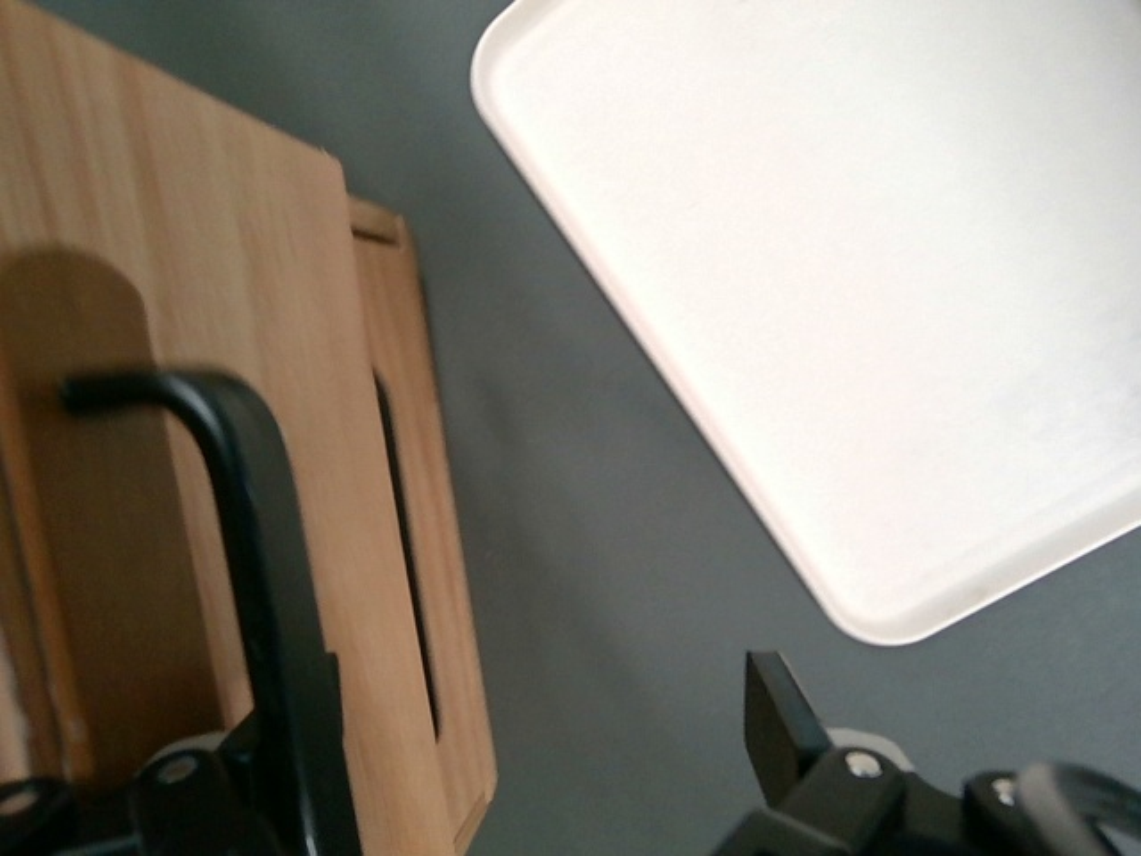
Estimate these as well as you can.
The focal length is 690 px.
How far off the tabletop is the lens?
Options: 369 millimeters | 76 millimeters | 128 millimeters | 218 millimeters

369 millimeters

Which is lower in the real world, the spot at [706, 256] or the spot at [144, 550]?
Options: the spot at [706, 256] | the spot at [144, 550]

the spot at [706, 256]

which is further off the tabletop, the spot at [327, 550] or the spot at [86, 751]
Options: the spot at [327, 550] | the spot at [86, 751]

the spot at [86, 751]

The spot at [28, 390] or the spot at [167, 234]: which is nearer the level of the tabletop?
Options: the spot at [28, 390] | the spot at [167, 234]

the spot at [167, 234]

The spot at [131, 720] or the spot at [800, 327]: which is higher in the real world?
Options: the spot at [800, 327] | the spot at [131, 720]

the spot at [131, 720]

